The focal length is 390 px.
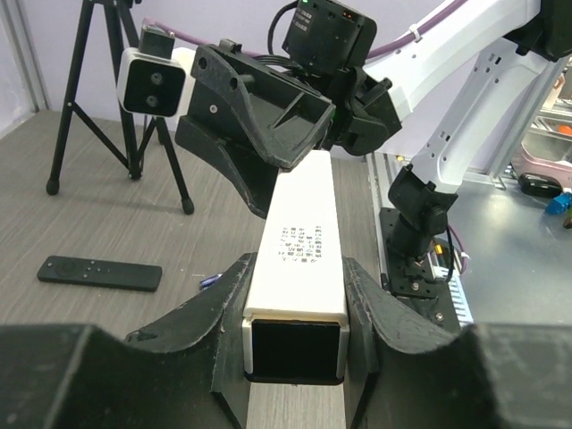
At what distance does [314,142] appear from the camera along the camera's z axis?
23.0 centimetres

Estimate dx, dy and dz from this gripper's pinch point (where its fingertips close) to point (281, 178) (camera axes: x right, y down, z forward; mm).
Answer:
(-5, -37, 47)

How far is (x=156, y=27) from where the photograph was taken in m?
0.284

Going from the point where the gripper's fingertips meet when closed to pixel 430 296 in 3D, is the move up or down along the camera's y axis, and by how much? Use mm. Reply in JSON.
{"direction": "down", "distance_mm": 101}

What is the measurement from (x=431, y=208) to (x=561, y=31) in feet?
0.806

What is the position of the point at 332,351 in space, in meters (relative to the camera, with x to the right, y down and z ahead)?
(0.013, 0.036, 0.102)

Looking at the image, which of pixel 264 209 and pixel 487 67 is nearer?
pixel 264 209

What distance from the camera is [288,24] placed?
0.710 metres

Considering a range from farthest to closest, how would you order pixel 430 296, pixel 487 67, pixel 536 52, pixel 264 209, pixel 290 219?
pixel 430 296, pixel 487 67, pixel 536 52, pixel 264 209, pixel 290 219

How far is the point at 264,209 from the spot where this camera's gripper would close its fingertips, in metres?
0.072

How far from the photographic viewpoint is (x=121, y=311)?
19.34 inches

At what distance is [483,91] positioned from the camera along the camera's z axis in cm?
45.6

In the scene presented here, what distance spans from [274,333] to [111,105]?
87.1 centimetres

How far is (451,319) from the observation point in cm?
53.6

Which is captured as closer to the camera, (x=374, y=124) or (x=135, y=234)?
(x=374, y=124)

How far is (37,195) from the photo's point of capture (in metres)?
0.632

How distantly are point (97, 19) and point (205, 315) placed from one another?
828mm

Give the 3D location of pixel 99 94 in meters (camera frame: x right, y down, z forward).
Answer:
(-0.394, -0.254, 0.830)

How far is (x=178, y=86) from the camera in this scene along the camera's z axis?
0.302 meters

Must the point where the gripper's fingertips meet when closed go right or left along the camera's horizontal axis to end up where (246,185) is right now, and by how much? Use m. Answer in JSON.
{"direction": "left", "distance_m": 0.026}

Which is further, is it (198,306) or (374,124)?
(374,124)

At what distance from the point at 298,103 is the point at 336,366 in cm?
18.6

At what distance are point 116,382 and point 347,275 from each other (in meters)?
0.082

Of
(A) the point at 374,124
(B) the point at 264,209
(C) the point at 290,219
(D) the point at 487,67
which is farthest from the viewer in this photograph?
(D) the point at 487,67

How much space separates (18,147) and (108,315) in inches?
17.09

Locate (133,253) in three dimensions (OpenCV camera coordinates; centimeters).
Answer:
(-21.9, 5.6, 56.6)

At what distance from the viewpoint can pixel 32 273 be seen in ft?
1.696
